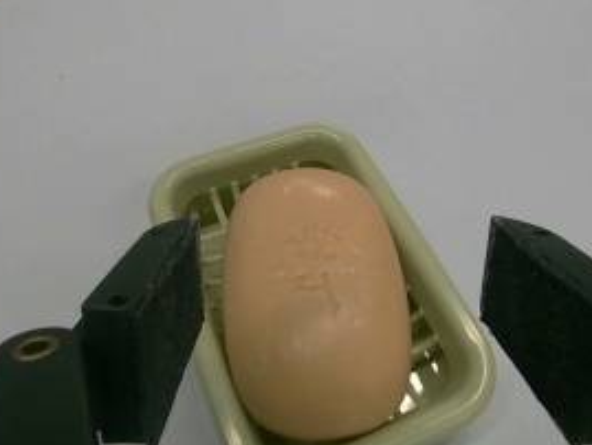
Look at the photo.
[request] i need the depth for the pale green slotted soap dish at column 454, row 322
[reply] 149 millimetres
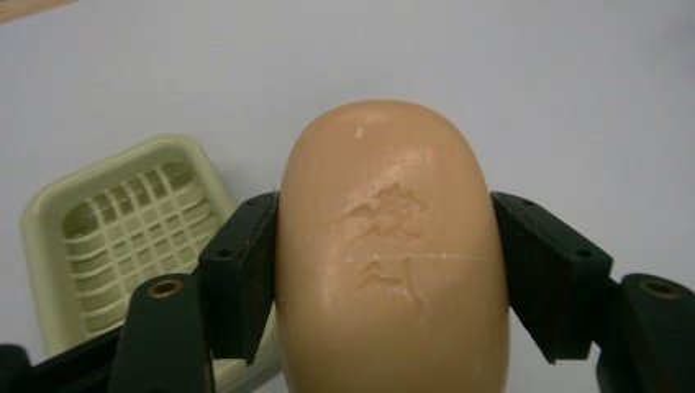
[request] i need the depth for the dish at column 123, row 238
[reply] 169 millimetres
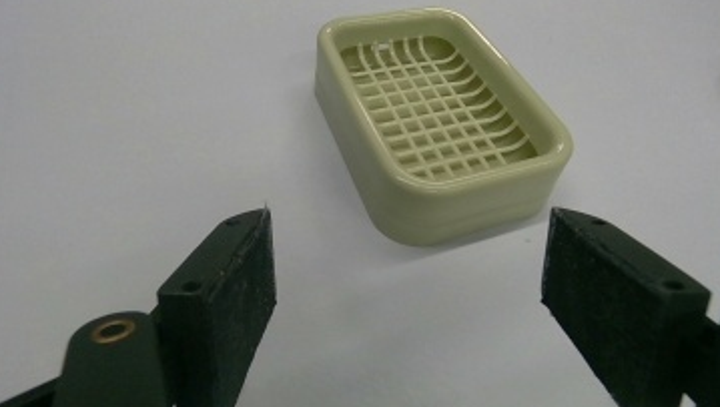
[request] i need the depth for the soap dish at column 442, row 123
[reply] 207 millimetres
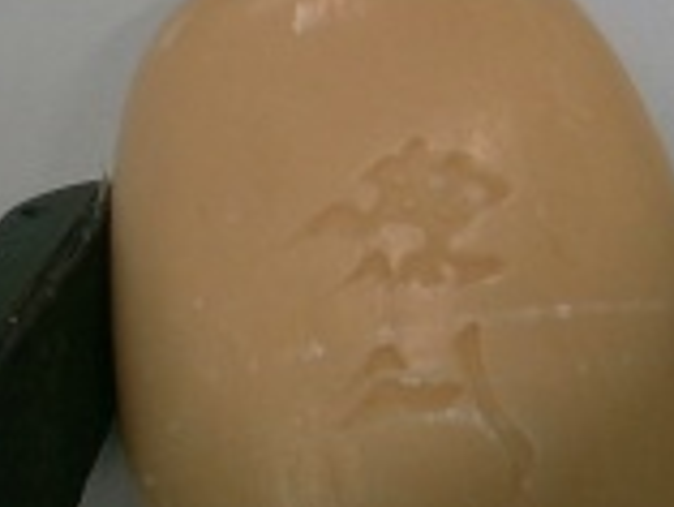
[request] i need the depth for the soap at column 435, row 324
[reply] 70 millimetres
